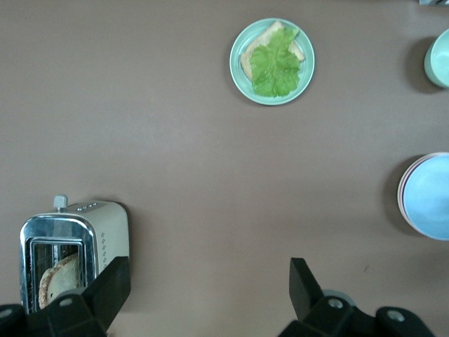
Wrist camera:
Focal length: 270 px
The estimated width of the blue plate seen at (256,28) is 20 cm.
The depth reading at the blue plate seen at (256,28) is 64 cm.
